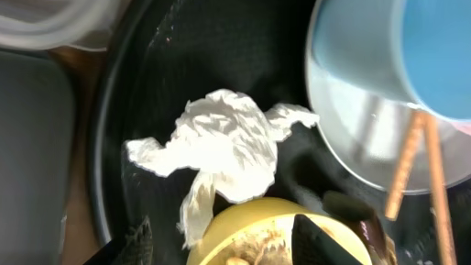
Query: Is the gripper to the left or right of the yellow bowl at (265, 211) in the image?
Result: left
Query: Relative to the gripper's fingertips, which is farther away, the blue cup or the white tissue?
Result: blue cup
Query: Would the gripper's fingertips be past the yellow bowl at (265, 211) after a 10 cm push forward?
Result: yes
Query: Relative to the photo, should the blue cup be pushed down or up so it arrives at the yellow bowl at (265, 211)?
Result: down
